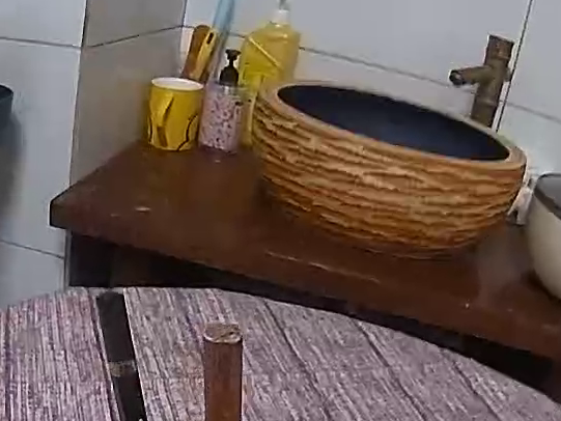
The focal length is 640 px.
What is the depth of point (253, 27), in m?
1.044
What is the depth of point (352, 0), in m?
0.986
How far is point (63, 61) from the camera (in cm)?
74.8
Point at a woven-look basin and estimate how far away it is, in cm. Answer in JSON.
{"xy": [397, 176], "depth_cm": 68.2}
